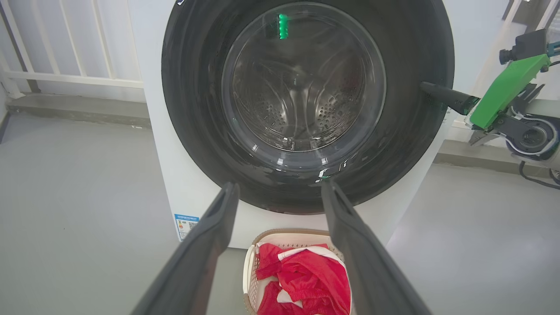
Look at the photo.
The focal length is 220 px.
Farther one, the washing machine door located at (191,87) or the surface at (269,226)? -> Probably the surface at (269,226).
